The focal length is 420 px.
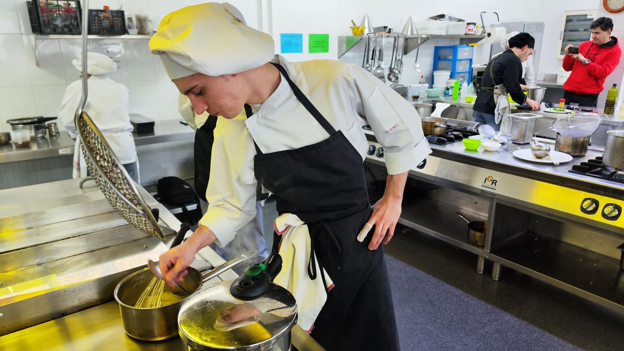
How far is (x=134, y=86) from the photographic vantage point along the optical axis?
3.94 m

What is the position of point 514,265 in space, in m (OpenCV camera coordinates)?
(1.23, 0.54, 2.52)

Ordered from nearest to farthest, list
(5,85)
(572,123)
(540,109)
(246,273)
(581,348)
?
(246,273), (581,348), (572,123), (5,85), (540,109)

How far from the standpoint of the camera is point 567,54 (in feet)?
16.0

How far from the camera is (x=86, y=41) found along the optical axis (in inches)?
33.6

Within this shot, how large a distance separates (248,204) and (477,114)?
3658mm

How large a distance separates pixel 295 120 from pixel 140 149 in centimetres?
339

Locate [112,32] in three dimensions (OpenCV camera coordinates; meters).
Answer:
(-1.64, -1.18, 3.42)

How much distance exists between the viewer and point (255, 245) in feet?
8.13

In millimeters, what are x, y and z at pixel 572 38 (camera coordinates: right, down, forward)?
(4398, -2306, 7020)

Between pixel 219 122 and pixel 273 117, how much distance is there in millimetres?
192

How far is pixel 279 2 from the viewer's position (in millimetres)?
4215

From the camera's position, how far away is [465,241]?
9.28 feet

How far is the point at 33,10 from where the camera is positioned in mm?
3219

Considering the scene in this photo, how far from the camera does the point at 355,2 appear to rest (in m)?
4.72

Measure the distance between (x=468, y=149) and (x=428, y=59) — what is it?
3163 millimetres

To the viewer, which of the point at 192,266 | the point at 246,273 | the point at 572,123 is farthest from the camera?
the point at 572,123

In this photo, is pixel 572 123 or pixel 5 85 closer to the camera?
pixel 572 123

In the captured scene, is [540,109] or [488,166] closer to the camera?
[488,166]

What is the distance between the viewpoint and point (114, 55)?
3797mm

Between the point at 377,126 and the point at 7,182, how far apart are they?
11.4ft

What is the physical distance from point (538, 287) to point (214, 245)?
6.87ft

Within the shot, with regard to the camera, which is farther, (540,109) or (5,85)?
(540,109)
